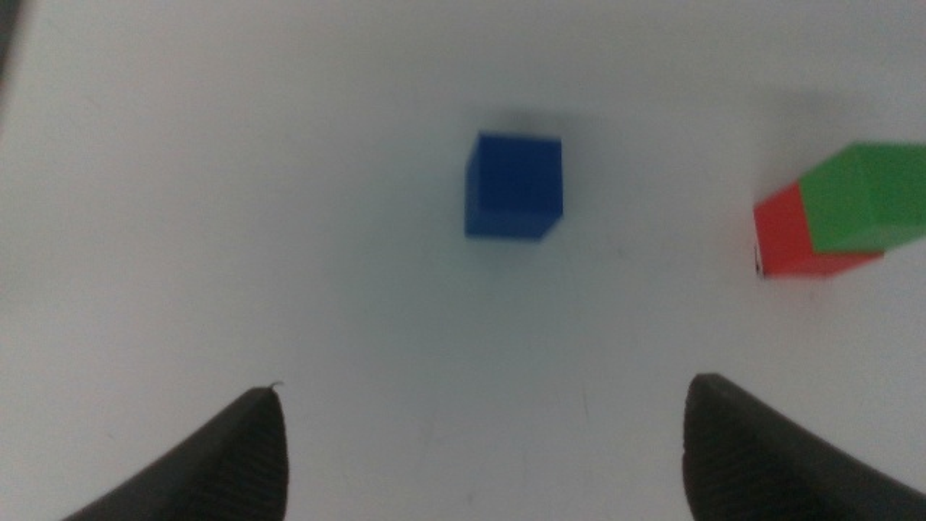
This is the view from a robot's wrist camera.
Q: 40 centimetres forward along the gripper axis — would that still leave it short of the blue cube? Yes or no?
A: No.
Q: In this wrist-cam shot, is the blue cube on the left or the right side of the fingers?
A: Pretty sure it's right.
